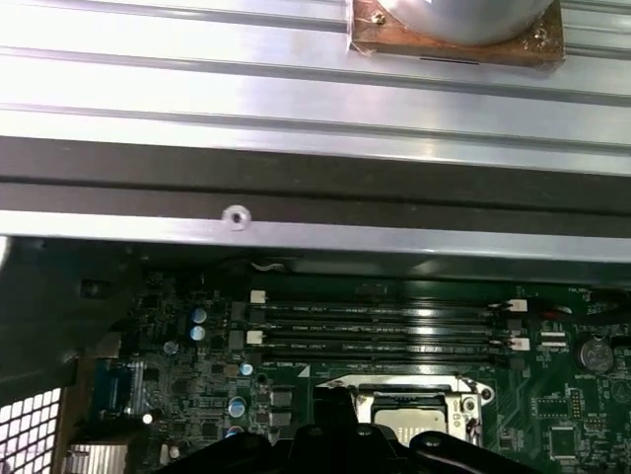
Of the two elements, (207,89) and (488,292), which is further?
(207,89)

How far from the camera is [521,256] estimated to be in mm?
78

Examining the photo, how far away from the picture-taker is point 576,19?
0.29m

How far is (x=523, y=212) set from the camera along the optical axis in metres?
0.08

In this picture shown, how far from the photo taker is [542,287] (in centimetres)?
23.3

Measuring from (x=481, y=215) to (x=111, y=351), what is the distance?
175 millimetres

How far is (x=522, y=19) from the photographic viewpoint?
0.862ft

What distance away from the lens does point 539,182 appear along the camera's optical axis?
0.259 ft

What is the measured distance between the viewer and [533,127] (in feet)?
0.91

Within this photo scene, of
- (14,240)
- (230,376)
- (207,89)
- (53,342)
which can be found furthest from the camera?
(207,89)

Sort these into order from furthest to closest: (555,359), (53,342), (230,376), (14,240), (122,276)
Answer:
(555,359), (230,376), (122,276), (53,342), (14,240)

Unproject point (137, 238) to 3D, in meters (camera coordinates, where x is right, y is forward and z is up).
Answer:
(-0.033, 0.071, 0.001)

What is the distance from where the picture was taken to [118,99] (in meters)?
0.25

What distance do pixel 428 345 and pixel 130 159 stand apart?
191 millimetres

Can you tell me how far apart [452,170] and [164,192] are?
5.6cm

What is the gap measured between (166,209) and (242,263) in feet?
0.44

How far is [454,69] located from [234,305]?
0.733 ft

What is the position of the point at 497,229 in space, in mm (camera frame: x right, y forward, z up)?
(37, 78, 2)

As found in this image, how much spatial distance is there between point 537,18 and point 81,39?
0.31 m

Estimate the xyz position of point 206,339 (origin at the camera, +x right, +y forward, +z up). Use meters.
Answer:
(-0.059, 0.210, -0.052)

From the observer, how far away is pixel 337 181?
7.6 centimetres

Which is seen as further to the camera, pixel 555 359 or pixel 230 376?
pixel 555 359

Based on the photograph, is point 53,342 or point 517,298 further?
point 517,298
